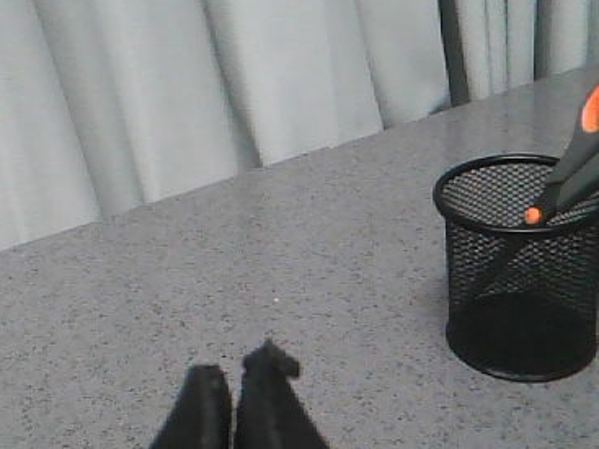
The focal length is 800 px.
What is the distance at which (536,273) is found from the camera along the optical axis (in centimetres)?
42.1

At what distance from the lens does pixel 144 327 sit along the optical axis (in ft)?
1.733

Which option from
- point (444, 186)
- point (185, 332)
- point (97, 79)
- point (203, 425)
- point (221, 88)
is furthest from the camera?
point (221, 88)

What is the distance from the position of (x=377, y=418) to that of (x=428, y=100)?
0.472 metres

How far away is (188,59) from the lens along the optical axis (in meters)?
0.658

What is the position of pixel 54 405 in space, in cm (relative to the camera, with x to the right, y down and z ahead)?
(-14.4, 10.6, 46.8)

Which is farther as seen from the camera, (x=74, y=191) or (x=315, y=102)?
(x=315, y=102)

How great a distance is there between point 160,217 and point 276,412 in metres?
0.575

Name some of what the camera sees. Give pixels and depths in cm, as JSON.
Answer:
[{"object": "bucket", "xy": [521, 270], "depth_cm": 42.1}]

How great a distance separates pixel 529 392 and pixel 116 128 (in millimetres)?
392

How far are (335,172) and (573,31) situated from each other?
1.114 ft

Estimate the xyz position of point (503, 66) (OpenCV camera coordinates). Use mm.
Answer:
(208, -163, 843)

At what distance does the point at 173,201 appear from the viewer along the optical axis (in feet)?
2.248

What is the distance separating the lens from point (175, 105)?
66.5 cm

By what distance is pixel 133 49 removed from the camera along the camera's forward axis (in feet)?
2.036

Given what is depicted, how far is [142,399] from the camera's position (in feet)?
1.530

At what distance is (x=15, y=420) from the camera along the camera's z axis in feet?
1.508

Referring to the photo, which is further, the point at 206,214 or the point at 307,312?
the point at 206,214
